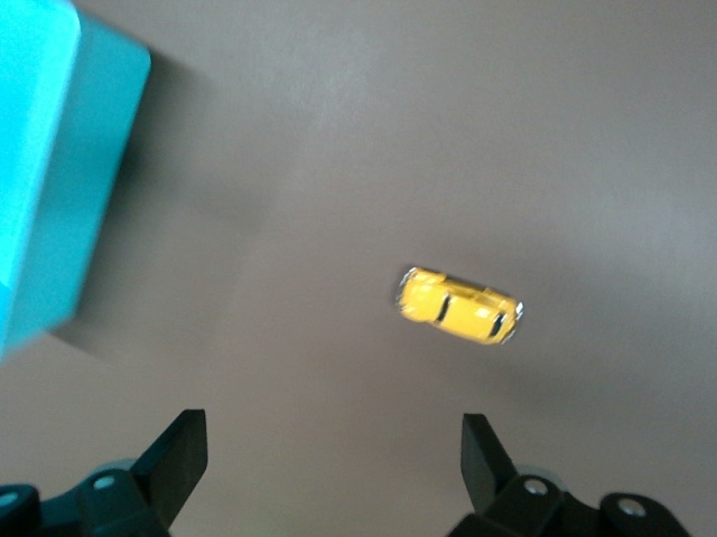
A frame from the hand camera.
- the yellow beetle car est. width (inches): 2.0
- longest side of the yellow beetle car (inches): 4.6
